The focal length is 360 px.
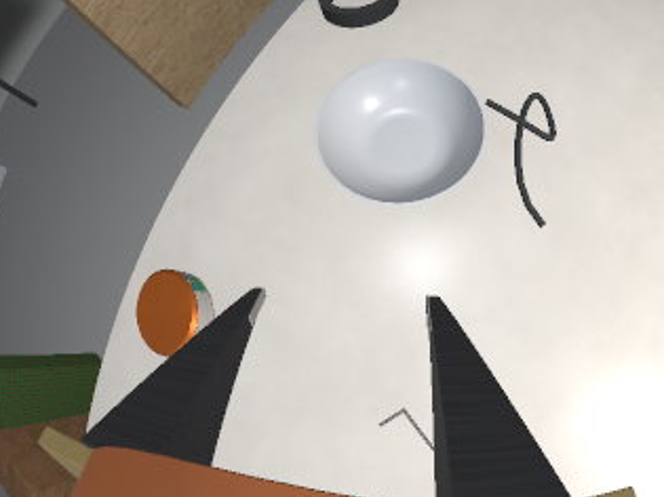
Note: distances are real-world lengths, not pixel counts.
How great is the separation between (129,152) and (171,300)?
1.66 m

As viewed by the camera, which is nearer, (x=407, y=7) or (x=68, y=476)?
(x=407, y=7)

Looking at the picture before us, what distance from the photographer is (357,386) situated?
29.3cm

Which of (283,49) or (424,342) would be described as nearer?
(424,342)

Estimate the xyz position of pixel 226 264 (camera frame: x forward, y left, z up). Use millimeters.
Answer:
(348, 106, -15)

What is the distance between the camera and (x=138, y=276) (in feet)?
1.24

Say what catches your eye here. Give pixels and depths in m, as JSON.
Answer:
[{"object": "hex key", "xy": [412, 424], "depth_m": 0.273}, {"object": "can", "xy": [171, 310], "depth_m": 0.316}, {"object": "bowl", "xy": [401, 131], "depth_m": 0.320}]

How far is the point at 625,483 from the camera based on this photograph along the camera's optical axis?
203 mm

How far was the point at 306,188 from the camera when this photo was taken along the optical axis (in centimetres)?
33.9

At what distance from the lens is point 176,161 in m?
1.49

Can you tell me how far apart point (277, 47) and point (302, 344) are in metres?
0.34

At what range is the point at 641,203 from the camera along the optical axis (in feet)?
0.81

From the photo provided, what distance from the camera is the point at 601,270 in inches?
9.90

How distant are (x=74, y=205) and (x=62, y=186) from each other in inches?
9.95

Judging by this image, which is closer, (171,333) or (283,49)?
(171,333)

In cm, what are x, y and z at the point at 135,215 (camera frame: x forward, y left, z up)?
(150.4, 92.5, 14.9)

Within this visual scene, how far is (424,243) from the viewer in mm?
300

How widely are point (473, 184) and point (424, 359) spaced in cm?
16.1
